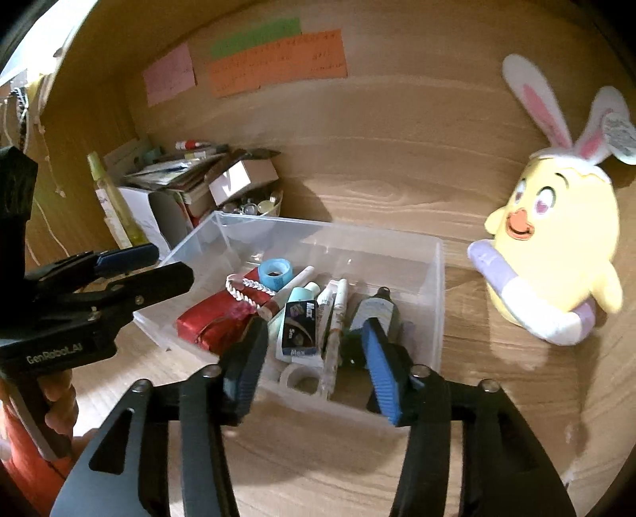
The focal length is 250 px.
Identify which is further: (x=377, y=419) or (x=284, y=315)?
(x=284, y=315)

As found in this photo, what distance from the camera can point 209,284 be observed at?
0.280 metres

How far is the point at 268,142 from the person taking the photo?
318 mm

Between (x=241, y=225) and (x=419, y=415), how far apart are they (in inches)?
10.32

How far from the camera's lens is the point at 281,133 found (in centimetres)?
30.2

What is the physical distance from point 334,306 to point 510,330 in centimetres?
19.1

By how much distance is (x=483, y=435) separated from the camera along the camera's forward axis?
44 mm

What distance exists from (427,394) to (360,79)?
11.55 inches

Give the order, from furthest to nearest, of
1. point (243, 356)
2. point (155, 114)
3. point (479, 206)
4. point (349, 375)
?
1. point (155, 114)
2. point (479, 206)
3. point (349, 375)
4. point (243, 356)

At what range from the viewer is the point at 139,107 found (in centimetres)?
33.3

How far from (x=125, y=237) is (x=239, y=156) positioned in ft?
0.764

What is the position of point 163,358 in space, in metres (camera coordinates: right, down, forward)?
(-0.167, 0.105, 0.222)

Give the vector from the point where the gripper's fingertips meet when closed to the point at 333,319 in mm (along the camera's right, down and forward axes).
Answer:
(16, 10, 75)

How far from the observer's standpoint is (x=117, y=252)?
0.145 metres

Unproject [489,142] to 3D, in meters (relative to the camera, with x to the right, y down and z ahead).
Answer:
(0.199, -0.138, 0.200)

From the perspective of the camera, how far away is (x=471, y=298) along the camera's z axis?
22.9 cm

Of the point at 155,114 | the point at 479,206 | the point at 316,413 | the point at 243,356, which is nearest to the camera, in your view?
the point at 243,356

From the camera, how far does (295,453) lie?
148mm

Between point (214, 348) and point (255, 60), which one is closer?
point (214, 348)

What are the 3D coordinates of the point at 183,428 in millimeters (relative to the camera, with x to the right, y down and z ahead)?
(-34, 44, 48)

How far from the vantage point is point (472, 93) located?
17.3 cm

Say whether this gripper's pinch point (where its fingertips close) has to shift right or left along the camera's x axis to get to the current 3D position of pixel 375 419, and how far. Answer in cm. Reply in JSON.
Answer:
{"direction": "right", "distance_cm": 3.0}

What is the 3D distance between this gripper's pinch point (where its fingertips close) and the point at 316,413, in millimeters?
92

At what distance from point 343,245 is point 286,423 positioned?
17.0 centimetres

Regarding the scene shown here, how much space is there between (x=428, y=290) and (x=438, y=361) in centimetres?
9.1

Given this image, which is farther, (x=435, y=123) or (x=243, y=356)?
(x=435, y=123)

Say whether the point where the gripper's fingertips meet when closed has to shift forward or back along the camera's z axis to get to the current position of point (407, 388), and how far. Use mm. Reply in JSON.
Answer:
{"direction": "back", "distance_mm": 59}
